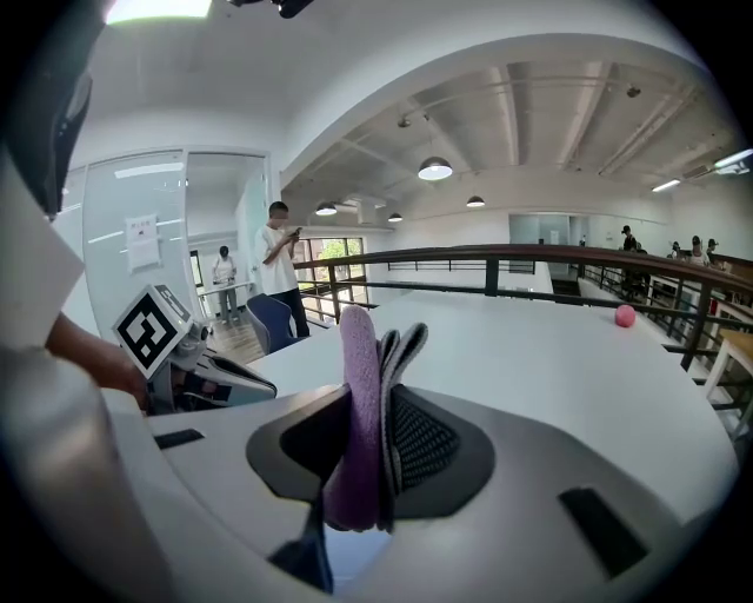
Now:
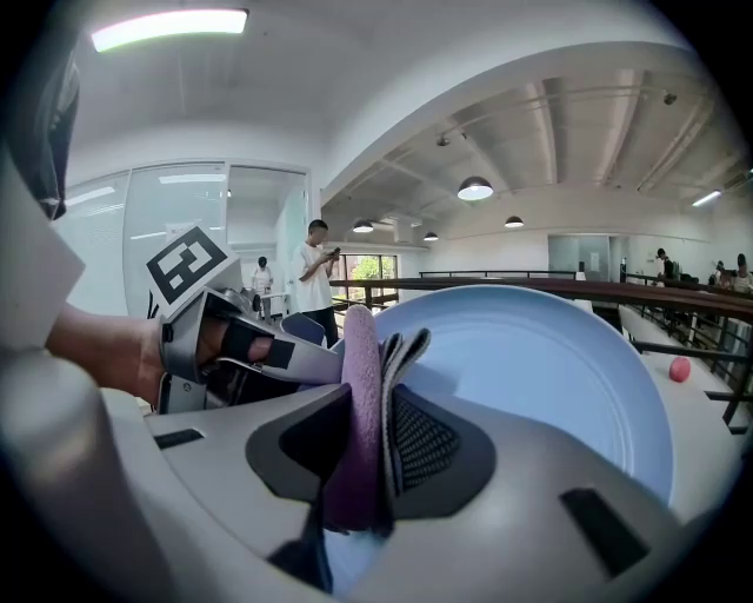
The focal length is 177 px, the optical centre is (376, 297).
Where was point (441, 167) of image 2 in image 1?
[403, 149]
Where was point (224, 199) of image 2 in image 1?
[182, 189]
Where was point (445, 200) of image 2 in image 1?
[408, 181]
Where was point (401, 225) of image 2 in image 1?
[365, 207]
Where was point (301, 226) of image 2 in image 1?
[262, 210]
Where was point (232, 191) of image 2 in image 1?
[189, 179]
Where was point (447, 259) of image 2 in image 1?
[412, 240]
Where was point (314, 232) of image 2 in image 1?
[275, 214]
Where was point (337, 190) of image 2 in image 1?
[296, 172]
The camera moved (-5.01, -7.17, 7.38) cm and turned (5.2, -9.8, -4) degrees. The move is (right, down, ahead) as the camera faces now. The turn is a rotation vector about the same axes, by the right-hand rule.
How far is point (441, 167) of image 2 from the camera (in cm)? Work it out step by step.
Match in image 1: (403, 149)
Lens distortion: too large to triangulate
Depth ~ 360.3 cm
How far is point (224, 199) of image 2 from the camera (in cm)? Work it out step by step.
Match in image 1: (182, 189)
Lens distortion: too large to triangulate
Depth ~ 136.5 cm
